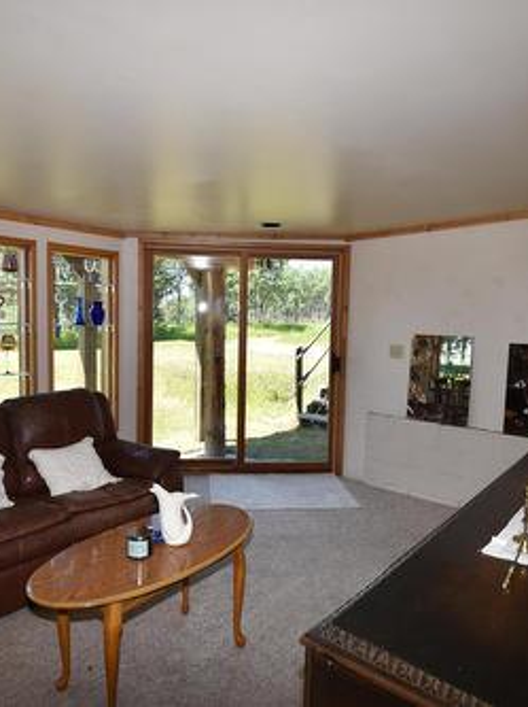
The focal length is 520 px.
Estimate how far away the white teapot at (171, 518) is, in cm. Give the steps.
Edge pixels: (175, 491), (175, 546)
Real span ≈ 25.8 cm
Span in the image = 546 − 491 = 55 px
Distance = focal length × real span ÷ span in the image = 520 × 25.8 ÷ 55 = 243.9 cm
